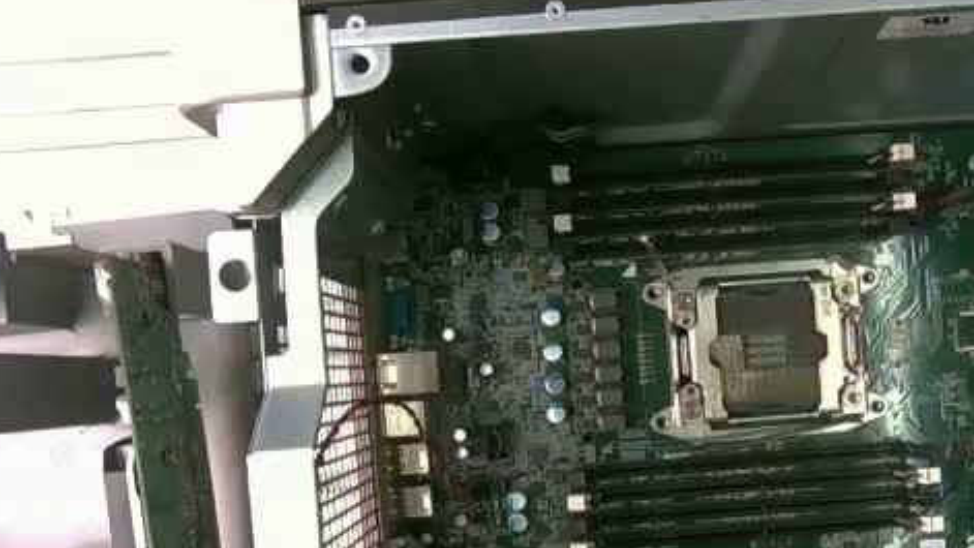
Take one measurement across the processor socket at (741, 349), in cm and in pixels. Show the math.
Real size ~ 8.5 cm
Edges: (670, 354), (864, 341)
Apparent size = sqrt((864 - 670)**2 + (354 - 341)**2) = 194 px
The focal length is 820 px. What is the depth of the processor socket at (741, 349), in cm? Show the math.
Distance from the camera = focal length * real size / apparent size = 820 * 8.5 / 194 = 35.9 cm
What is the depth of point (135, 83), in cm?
37.0
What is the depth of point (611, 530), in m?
0.353
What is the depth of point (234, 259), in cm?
21.9
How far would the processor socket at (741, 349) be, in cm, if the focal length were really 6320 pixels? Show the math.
Distance from the camera = focal length * real size / apparent size = 6320 * 8.5 / 194 = 276.9 cm
